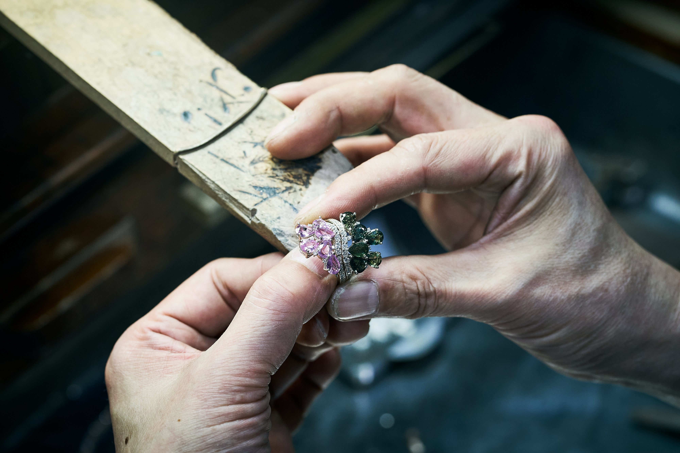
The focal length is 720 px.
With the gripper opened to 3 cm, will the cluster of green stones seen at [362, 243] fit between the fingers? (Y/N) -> Y
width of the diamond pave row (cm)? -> approximately 0.5 cm
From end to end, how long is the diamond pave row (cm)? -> approximately 2.1 cm
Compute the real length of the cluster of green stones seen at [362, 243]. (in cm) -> approximately 2.0 cm
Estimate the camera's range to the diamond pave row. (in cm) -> approximately 25.2 cm
